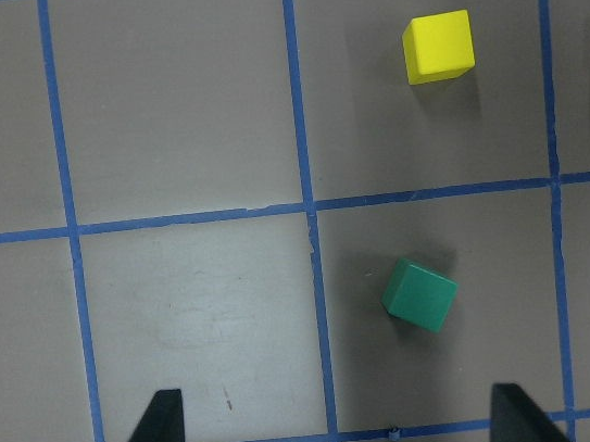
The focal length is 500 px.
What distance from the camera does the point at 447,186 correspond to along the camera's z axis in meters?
0.50

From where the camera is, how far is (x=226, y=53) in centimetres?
49.8

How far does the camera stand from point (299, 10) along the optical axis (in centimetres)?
49.3

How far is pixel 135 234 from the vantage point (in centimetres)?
51.3

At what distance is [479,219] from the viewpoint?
50.5 centimetres

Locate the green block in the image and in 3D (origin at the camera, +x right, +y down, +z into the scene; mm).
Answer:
(421,294), at (115, 67, 461)

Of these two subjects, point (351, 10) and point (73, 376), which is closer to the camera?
point (351, 10)

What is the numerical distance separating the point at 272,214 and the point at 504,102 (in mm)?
255

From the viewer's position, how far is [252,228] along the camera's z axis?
51.1 centimetres

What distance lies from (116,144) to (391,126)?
0.28 m

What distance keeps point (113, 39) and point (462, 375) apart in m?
0.49

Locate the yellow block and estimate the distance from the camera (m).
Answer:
(440, 46), 0.444 m

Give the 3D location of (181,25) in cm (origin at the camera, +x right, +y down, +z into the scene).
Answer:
(-11.2, -19.3, 49.6)

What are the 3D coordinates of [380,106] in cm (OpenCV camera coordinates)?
(8.5, -11.3, 49.9)

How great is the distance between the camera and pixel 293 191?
0.51 meters

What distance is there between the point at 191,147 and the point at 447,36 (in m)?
0.26

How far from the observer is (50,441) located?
531 mm
